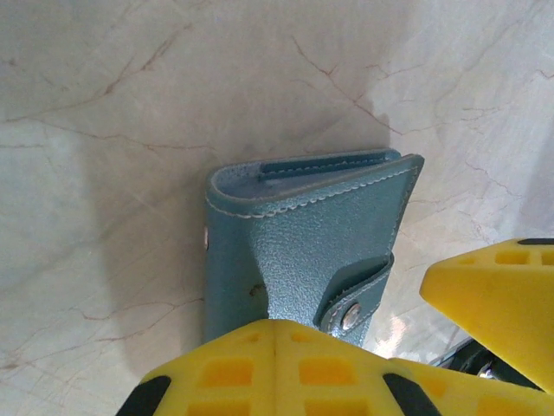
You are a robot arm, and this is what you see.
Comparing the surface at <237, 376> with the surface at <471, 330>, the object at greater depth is the surface at <471, 330>.
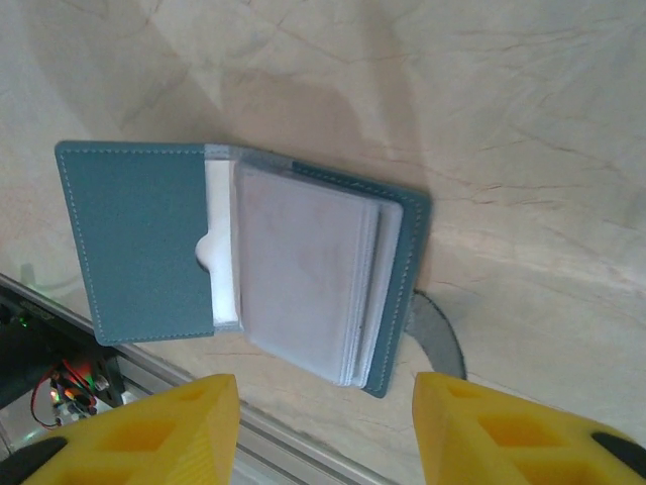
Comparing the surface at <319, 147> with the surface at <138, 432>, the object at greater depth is the surface at <319, 147>.
